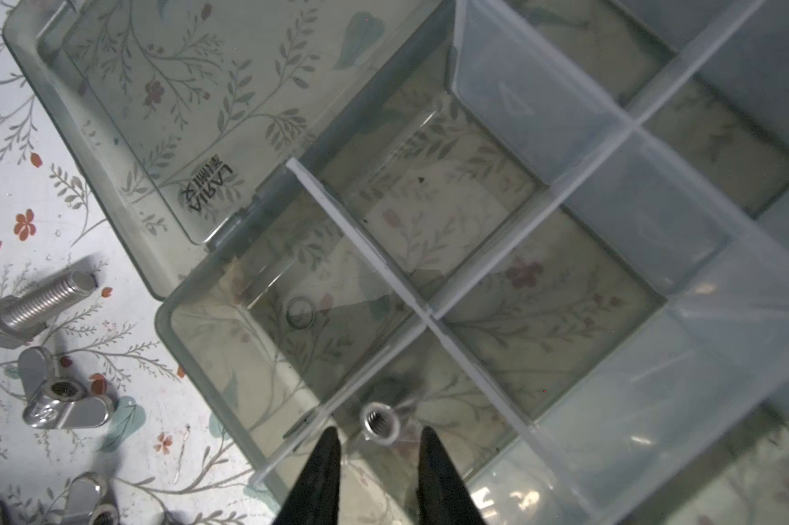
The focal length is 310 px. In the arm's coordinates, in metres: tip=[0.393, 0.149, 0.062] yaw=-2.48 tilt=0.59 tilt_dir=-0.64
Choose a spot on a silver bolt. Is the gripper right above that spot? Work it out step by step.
Silver bolt: at (31, 305)
Where the gripper would land: (394, 395)
Error right in the image ≈ -0.186 m
Error up in the image ≈ 0.037 m
Image right, in the arm's axes = (cos(yaw), sin(yaw)) = (cos(-2.48), sin(-2.48)) = (-0.789, -0.614)
Image up, in the arm's axes = (-sin(yaw), cos(yaw)) = (0.614, -0.789)
Move = error right · image right + error up · image up = -0.186 · (-0.789, -0.614) + 0.037 · (0.614, -0.789) = (0.169, 0.085) m
Goal = tip + move = (0.393, 0.149) + (0.169, 0.085) = (0.562, 0.234) m
Distance to move = √(0.169² + 0.085²) = 0.189 m
Lined up (within 0.02 m)? 0.189 ≥ 0.02, so no
